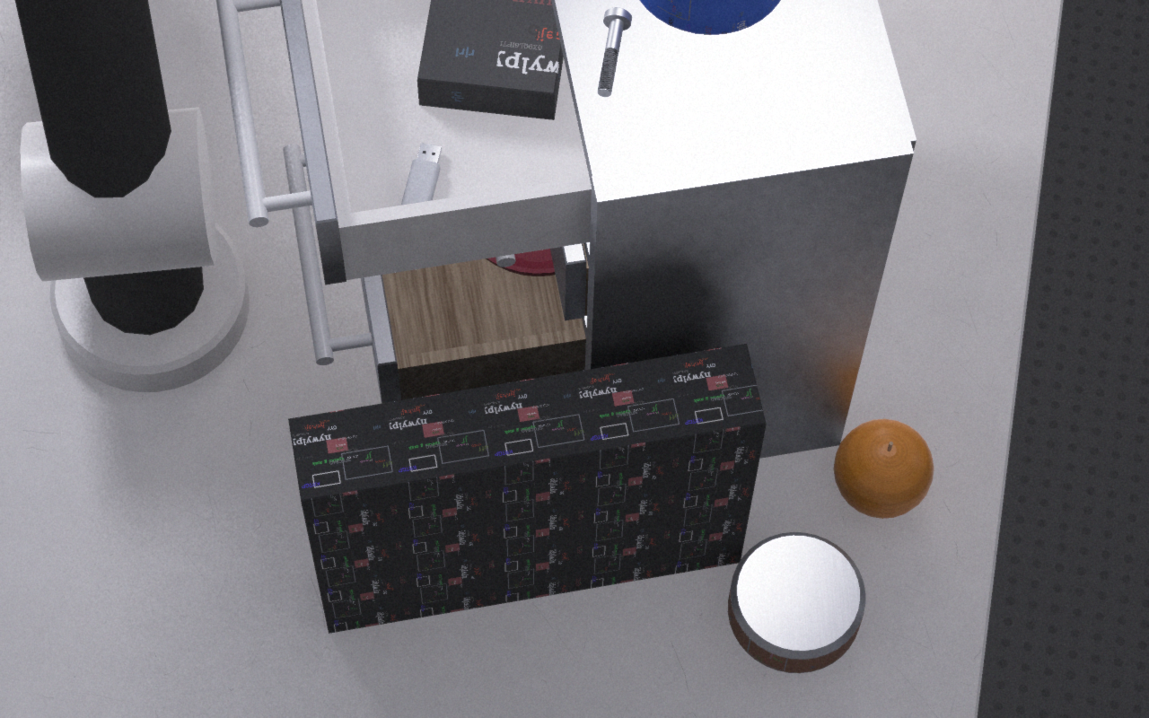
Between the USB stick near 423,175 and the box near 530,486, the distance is 0.19 meters.
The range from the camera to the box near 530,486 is 1.50 meters.
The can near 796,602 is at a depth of 1.63 meters.
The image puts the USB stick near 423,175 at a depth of 1.46 meters.
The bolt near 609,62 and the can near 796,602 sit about 0.41 meters from each other.
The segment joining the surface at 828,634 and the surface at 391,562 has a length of 0.28 meters.
